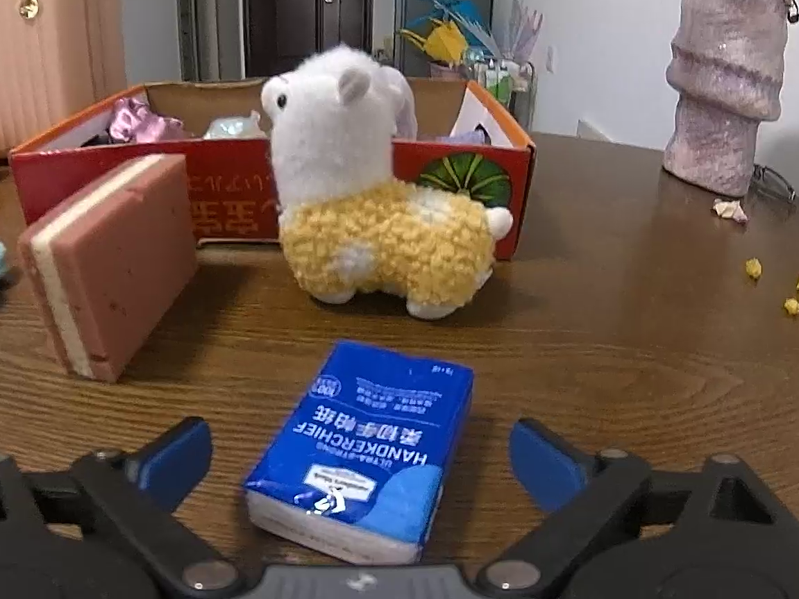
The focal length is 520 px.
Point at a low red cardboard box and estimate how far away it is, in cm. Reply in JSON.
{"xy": [232, 190], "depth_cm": 28.4}
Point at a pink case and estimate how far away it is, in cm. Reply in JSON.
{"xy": [16, 46], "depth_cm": 41.1}
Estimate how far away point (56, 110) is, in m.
0.458
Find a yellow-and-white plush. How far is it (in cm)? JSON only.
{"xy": [355, 228], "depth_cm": 23.1}
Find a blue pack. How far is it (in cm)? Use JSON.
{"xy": [348, 482], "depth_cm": 14.3}
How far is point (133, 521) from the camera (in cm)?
6.6
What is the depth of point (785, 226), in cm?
39.5
